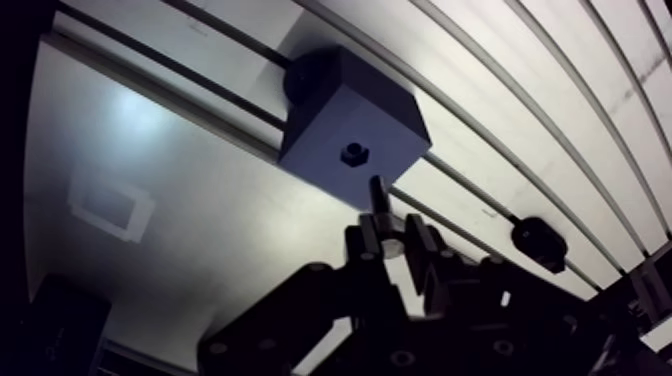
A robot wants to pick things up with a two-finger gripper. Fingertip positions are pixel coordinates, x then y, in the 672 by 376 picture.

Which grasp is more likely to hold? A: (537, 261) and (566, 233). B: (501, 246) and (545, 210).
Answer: A

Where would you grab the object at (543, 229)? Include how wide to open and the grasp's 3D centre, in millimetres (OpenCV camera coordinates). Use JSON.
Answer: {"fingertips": [[523, 260], [564, 227]], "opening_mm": 67, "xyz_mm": [264, 62, 397]}

